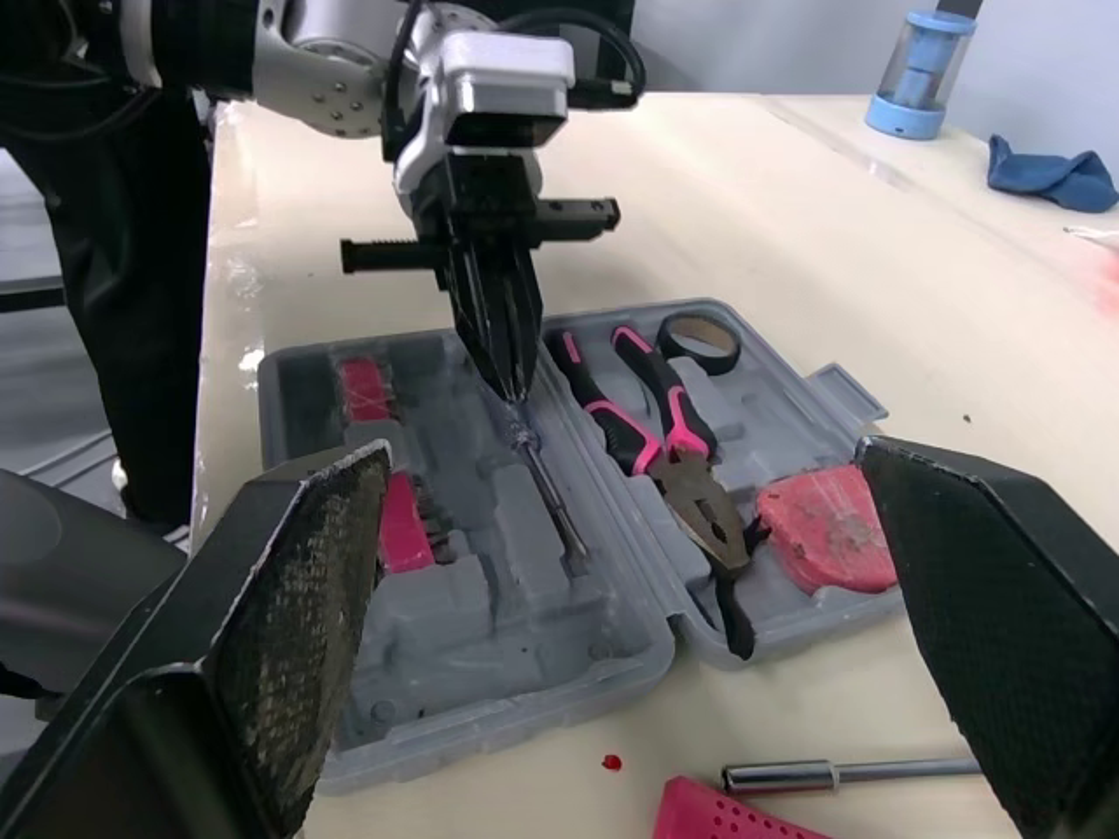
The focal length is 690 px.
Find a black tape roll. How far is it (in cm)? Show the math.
Location: (696, 327)
Edge pixels: (660, 325), (738, 356)
Span in the image = √((738 − 660)² + (356 − 325)²) = 84 px
Physical span ≈ 4.3 cm
Distance = focal length × physical span ÷ span in the image = 690 × 4.3 ÷ 84 = 35.3 cm
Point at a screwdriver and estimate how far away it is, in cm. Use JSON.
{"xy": [801, 776], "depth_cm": 19.9}
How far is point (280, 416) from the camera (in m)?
0.277
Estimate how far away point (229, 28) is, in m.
0.292
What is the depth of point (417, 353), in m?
0.316
